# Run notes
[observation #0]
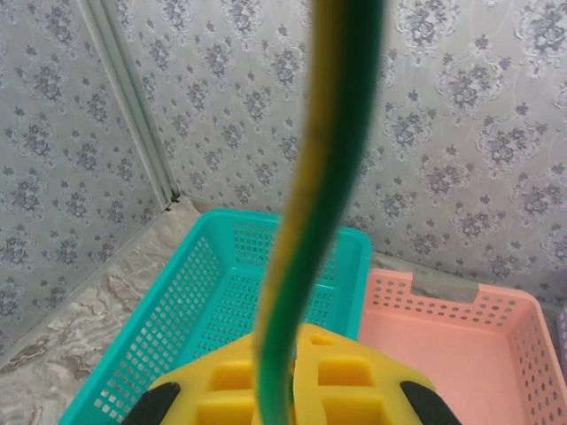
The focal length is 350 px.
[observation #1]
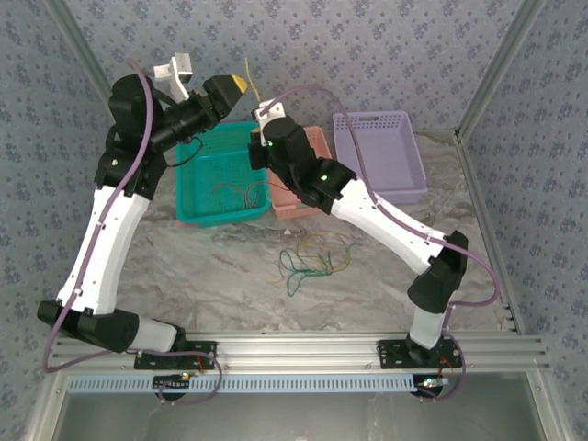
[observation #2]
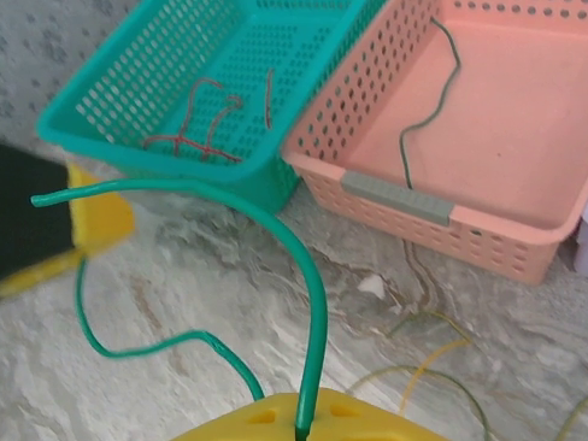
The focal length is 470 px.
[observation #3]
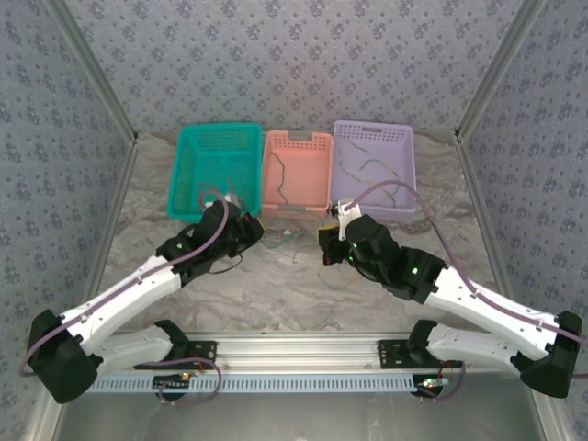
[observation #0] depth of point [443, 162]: 18.0 inches
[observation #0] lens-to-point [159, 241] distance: 25.8 inches
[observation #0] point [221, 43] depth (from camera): 19.6 inches
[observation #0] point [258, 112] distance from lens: 21.4 inches
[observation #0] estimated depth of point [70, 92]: 21.4 inches
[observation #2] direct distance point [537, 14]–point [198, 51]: 14.6 inches
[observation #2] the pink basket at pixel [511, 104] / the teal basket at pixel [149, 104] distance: 14.7 inches
